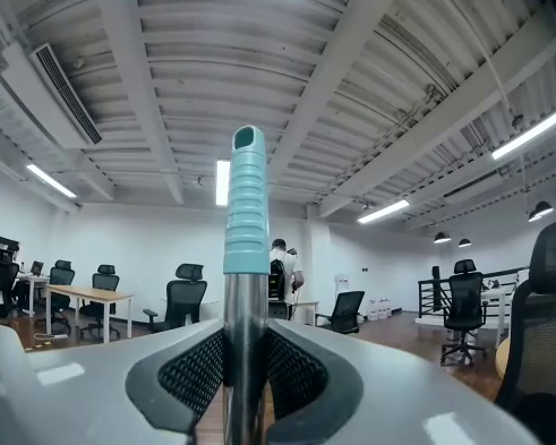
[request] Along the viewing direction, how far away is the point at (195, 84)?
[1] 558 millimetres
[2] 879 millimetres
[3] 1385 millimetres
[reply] [3]
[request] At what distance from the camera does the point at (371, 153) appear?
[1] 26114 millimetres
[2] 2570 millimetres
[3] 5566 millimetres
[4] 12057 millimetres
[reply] [2]
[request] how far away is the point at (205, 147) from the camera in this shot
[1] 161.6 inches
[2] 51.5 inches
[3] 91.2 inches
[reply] [3]
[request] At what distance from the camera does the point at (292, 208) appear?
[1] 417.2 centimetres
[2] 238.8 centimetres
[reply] [1]
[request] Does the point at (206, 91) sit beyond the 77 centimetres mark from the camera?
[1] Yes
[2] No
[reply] [1]
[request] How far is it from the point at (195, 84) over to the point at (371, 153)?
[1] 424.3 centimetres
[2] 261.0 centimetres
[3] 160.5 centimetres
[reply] [2]
